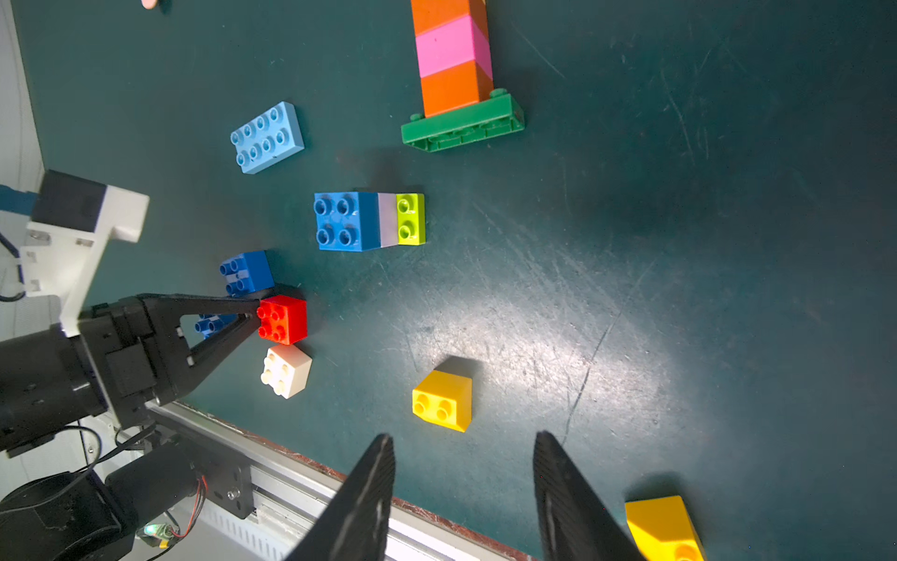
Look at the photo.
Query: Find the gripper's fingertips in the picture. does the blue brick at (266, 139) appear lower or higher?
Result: higher
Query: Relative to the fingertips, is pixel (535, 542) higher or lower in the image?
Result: lower
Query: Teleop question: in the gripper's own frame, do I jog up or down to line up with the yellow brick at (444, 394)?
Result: down
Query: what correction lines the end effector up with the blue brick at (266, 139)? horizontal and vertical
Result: left by 5.8 inches; up by 2.7 inches
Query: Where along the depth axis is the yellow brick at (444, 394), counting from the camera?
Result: 8.0 inches
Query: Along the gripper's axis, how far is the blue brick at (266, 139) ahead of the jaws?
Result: 7.8 inches
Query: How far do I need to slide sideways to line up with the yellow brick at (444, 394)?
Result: left by 0.3 inches
